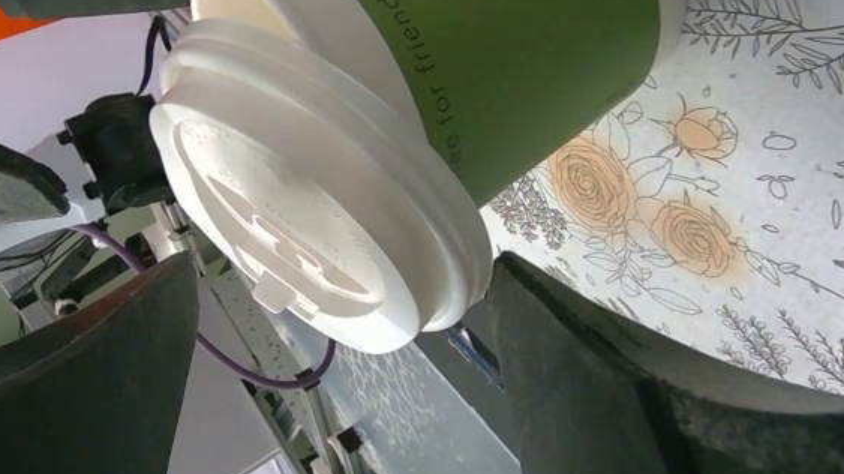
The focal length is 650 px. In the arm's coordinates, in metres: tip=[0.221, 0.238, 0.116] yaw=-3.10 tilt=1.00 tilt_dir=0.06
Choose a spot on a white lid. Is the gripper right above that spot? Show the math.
White lid: at (315, 186)
Going straight down, the gripper lands at: (342, 258)
Offset right in the image ~ 0.006 m, ignoring height (the point only appears left of the landing spot because of the viewpoint)
Offset up in the image ~ 0.038 m
Image right, in the arm's axes = (cos(yaw), sin(yaw)) = (cos(-3.10), sin(-3.10)) = (-0.999, -0.042)
Image up, in the arm's axes = (-sin(yaw), cos(yaw)) = (0.042, -0.999)
Move = offset right * image right + offset up * image up = 0.006 * (-0.999, -0.042) + 0.038 * (0.042, -0.999) = (-0.004, -0.038) m
Target = tip + move = (0.221, 0.238) + (-0.004, -0.038) = (0.217, 0.200) m
Distance to move = sqrt((-0.004)**2 + (-0.038)**2) = 0.038 m
Lined up (within 0.02 m)? 0.038 >= 0.02, so no
